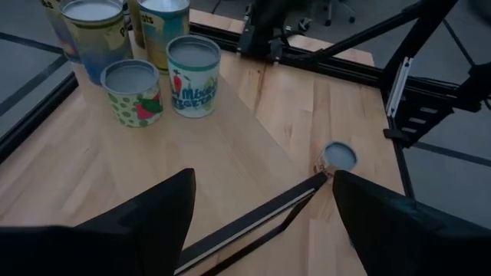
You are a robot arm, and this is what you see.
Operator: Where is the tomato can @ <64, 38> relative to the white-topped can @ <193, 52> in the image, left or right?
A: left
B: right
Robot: A
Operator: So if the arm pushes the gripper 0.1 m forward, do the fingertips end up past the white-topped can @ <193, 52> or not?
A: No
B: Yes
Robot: A
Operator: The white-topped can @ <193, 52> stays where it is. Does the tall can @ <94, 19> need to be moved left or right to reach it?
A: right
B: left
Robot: A
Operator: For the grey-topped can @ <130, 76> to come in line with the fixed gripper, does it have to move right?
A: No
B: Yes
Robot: B
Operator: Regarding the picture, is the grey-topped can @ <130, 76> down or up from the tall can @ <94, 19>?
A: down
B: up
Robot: A
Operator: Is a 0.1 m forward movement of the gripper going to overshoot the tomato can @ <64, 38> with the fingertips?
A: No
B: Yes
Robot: A
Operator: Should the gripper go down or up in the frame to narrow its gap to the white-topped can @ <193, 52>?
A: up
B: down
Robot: A
